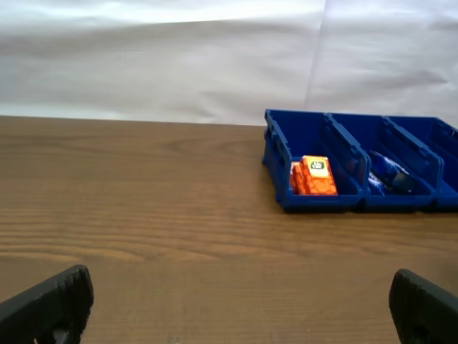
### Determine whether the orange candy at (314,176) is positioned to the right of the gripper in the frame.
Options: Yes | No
Yes

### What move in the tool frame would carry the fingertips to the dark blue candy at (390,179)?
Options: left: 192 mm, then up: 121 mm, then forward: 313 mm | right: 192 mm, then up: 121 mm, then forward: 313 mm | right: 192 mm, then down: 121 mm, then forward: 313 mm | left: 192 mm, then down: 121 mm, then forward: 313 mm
right: 192 mm, then down: 121 mm, then forward: 313 mm

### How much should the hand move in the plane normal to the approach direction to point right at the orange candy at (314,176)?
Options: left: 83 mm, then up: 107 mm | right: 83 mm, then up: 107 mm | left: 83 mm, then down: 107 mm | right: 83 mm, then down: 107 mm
right: 83 mm, then down: 107 mm

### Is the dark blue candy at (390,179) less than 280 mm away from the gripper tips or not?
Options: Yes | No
No

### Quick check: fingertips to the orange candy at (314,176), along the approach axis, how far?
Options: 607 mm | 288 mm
288 mm

